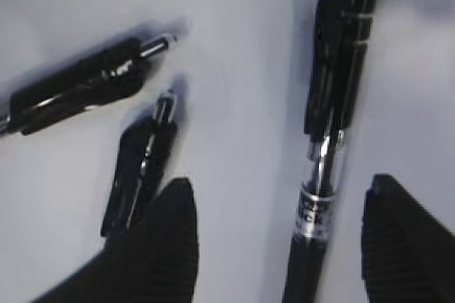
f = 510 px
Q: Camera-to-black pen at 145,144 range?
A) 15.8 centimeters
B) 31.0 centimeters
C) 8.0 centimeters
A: A
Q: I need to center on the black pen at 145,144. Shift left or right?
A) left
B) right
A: A
